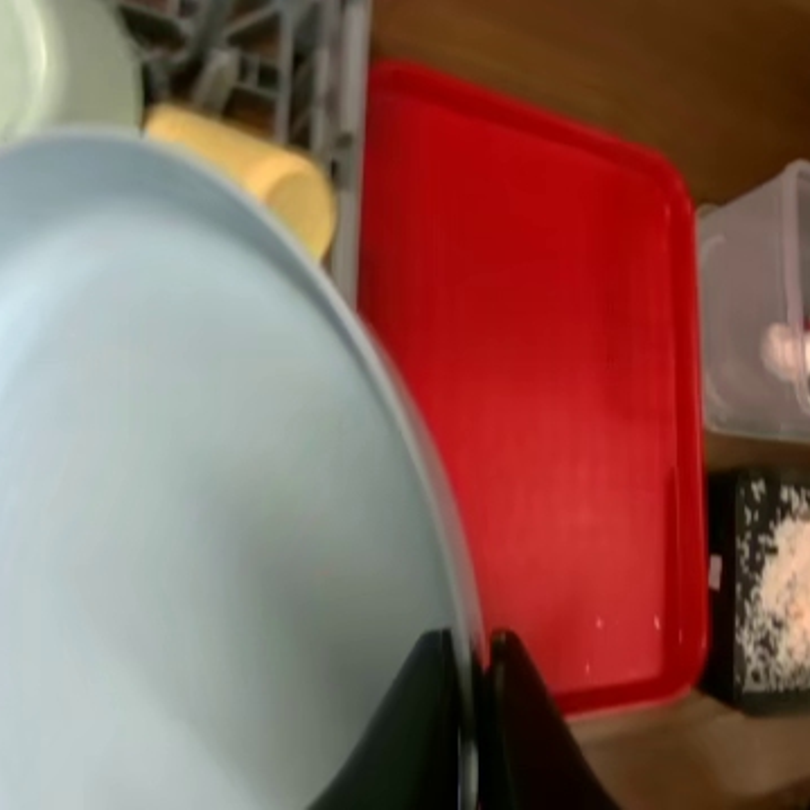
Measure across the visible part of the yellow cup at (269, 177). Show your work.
Physical size ≈ 8.7 cm
Endpoints: (170, 106), (335, 225)
Size in pixels = √((335 - 170)² + (225 - 106)²) = 203 px
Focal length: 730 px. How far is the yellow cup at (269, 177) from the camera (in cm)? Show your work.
Distance = focal length × physical size / size in pixels = 730 × 8.7 / 203 = 31.3 cm
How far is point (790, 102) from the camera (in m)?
0.696
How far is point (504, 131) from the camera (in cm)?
50.6
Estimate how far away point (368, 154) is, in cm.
45.0
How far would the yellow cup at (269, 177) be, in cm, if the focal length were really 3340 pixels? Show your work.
Distance = focal length × physical size / size in pixels = 3340 × 8.7 / 203 = 143.1 cm
